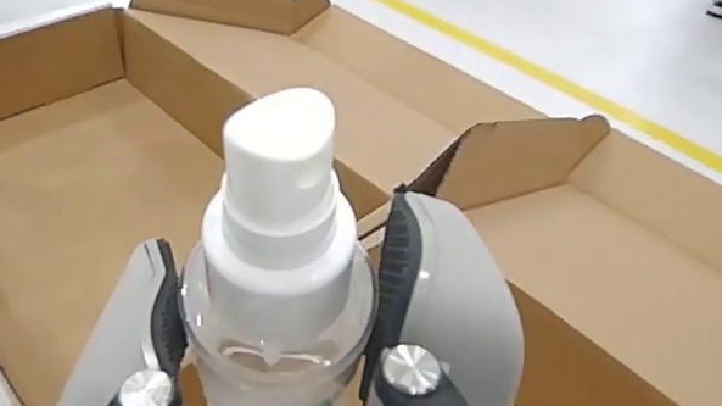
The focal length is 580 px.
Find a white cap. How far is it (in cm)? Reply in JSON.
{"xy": [278, 228], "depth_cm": 8.9}
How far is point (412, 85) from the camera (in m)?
0.533
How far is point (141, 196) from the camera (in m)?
0.407
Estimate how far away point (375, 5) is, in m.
1.965
